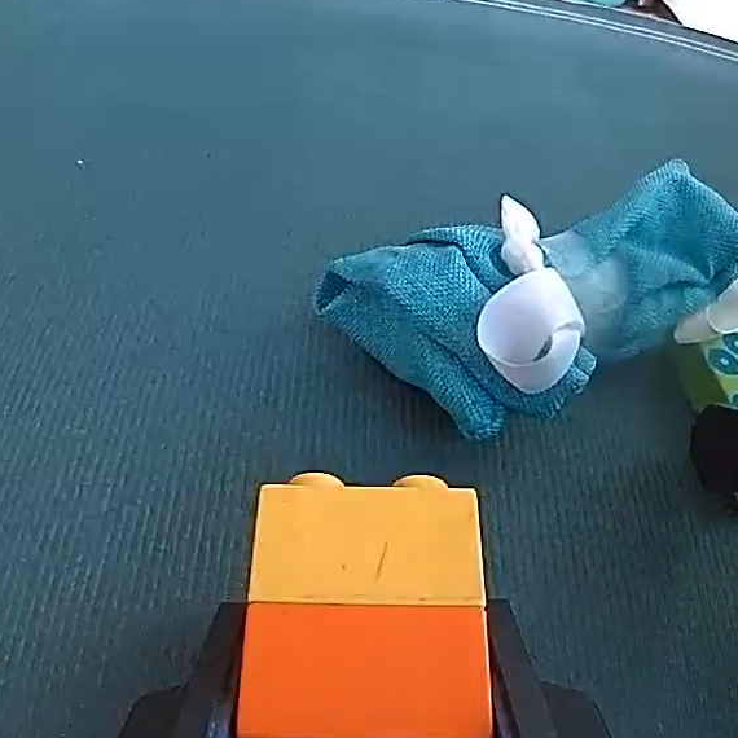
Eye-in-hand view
**With x growing to the right, is centre_x minus the blue cloth at (663, 251)'s x less than zero?**
yes

**For someone behind the camera facing the same way, is the blue cloth at (663, 251) on their left-hand side?**
no

